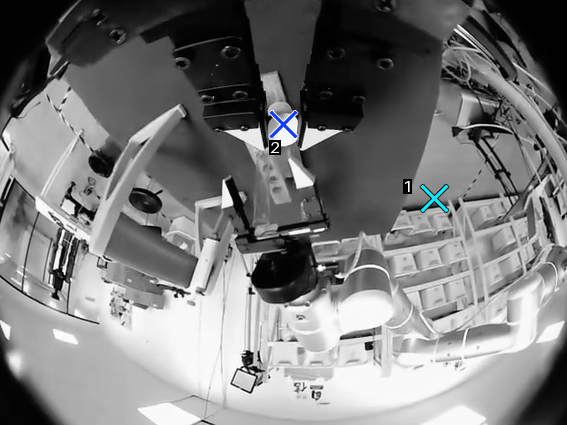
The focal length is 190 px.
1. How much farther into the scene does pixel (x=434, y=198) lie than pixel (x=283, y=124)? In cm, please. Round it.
165
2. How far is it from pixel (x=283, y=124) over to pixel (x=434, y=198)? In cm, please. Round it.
244
